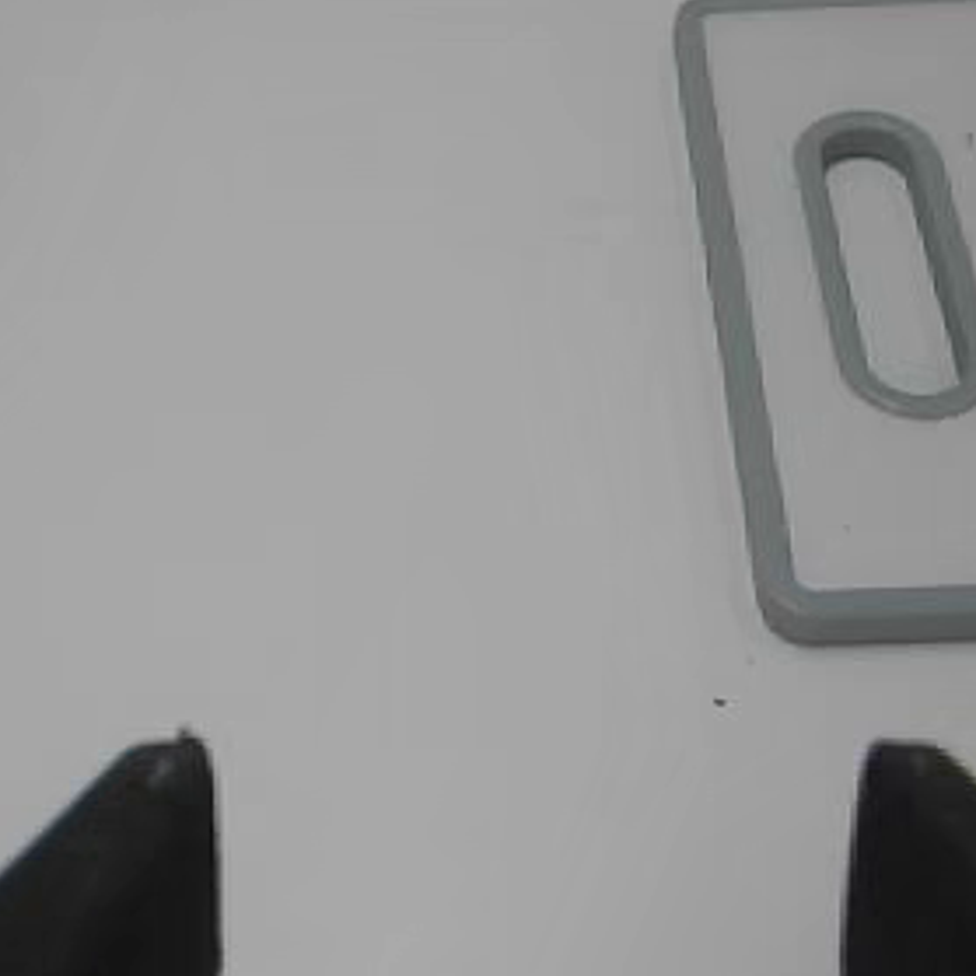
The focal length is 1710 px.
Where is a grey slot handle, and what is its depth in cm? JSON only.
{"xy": [844, 138], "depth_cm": 48.8}
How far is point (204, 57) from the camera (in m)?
0.526
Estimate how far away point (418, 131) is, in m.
0.501
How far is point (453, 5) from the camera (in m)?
0.539
